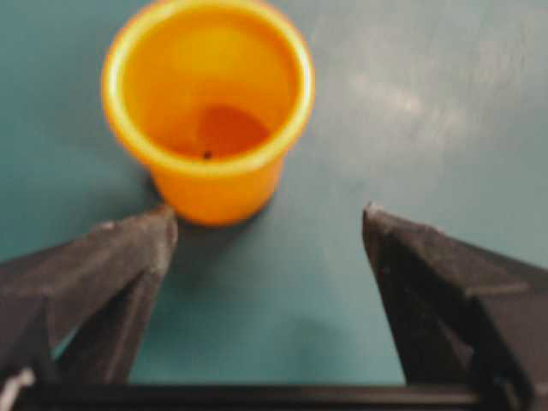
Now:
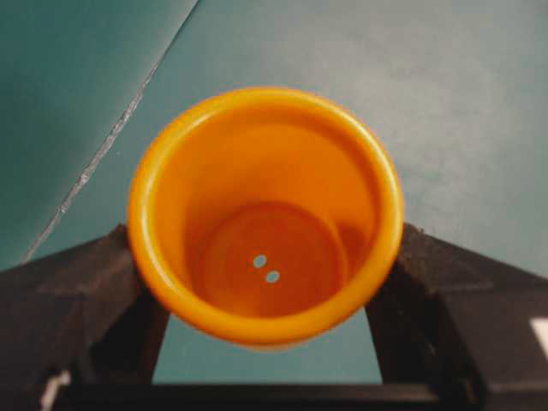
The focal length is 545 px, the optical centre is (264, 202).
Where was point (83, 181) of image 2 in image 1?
out of view
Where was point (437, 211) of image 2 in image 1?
[516, 12]
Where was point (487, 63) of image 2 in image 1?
out of view
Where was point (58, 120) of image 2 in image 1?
out of view
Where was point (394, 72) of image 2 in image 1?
out of view
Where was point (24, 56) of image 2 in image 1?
out of view
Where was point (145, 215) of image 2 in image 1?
moved
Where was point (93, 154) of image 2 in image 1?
out of view
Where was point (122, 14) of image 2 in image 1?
out of view
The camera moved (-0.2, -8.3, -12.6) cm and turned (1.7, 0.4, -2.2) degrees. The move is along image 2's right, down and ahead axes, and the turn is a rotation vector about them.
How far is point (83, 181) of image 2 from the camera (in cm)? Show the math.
Same point in image 1: out of view, so can't triangulate
Depth ≈ 37.8 cm
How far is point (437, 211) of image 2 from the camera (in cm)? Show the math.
Same point in image 1: (516, 12)
Lens distortion: small
Without the rotation = (516, 12) rotated by (-1.7, -0.4, 2.2) degrees = (516, 40)
Shift in y = 40 − 211 = -171 px
Pixels from centre = 40 − 202 = -162 px
Depth = (focal length × move down − pixels from centre × move ahead) ÷ shift = (545 × (-8.3) − (-162) × (-12.6)) ÷ (-171) = (-4523.5 − 2041.2) ÷ (-171) = -6564.7 ÷ (-171) = 38.4 cm
